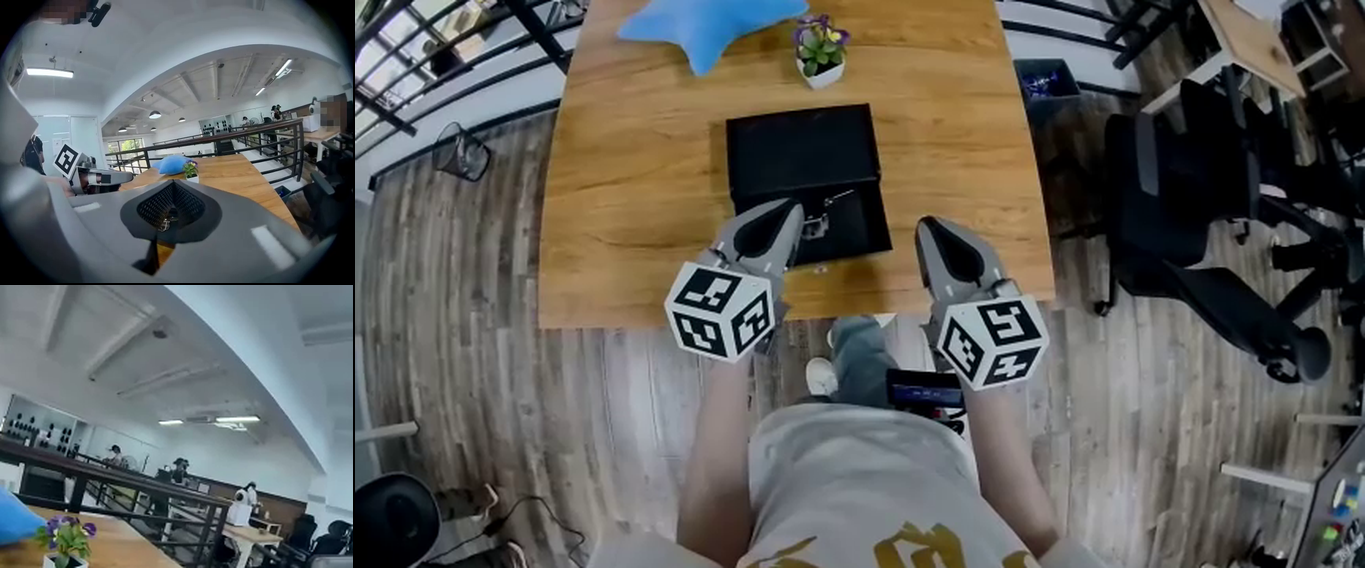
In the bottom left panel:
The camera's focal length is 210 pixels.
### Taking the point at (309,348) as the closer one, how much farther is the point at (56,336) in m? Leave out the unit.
1.81

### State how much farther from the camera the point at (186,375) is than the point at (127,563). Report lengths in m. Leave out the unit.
4.02

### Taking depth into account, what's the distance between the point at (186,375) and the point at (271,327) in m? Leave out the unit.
2.47

